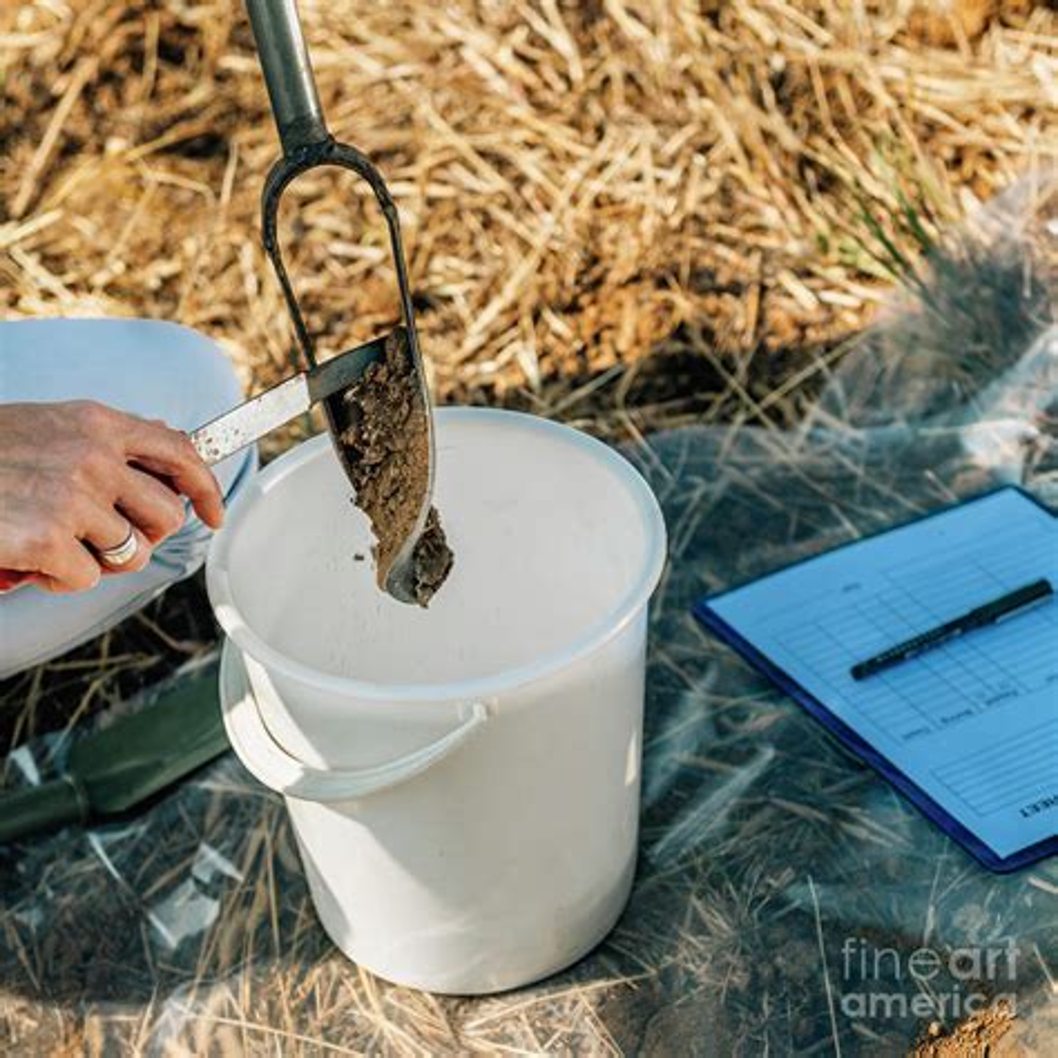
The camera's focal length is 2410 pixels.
Before I do anything, I need to know how wide the soil sample in probe at (393, 465) is. roughly 0.04 m
Estimate the metal tool blade at (282, 402)'s real width, not how big it looks in the image. Maybe 0.02 m.
In three-dimensional space, how far apart are the metal tool blade at (282, 402) and the soil sample in probe at (393, 465)? Somewhere around 0.09 m.
How long is the soil sample in probe at (393, 465) in actual size? 0.15 m end to end.
